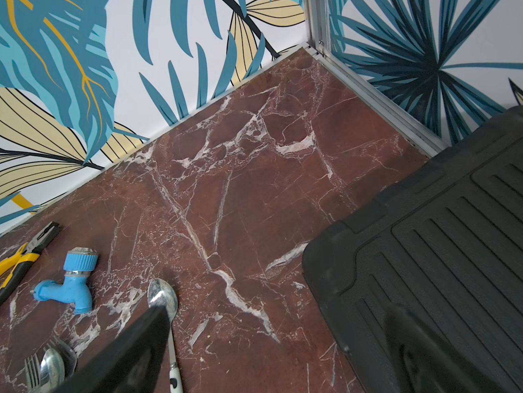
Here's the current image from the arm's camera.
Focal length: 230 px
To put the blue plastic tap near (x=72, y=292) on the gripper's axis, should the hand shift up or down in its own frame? Shift down.
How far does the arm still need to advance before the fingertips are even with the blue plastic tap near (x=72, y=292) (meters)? 0.162 m ahead.
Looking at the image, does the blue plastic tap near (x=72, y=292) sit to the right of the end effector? no
